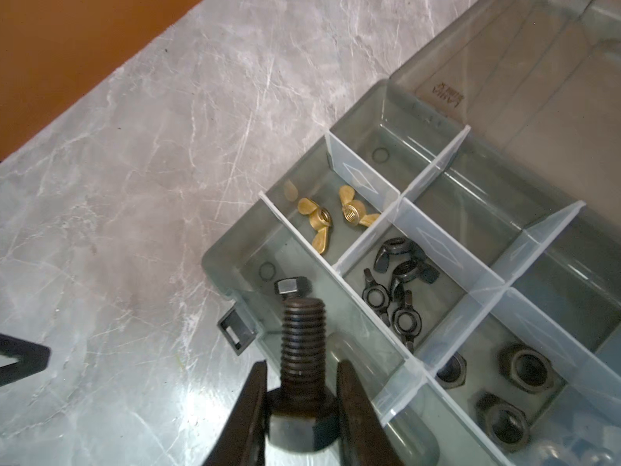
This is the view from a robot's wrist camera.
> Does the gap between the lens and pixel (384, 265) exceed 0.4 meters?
no
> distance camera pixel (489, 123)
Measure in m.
Pixel (489, 123) appears at a camera distance of 0.229 meters.
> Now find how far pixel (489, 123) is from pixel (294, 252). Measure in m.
Pixel (294, 252) and pixel (489, 123) are 0.200 meters apart.
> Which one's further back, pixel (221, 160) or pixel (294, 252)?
Of pixel (221, 160) and pixel (294, 252), the one farther from the camera is pixel (221, 160).
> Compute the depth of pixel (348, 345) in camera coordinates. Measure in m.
The z-distance from the camera to pixel (348, 345) is 0.201 meters.
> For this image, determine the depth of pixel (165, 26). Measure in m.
The depth of pixel (165, 26) is 0.344 meters.
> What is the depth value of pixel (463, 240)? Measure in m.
Along the camera's viewing axis, pixel (463, 240) is 0.208 meters out.
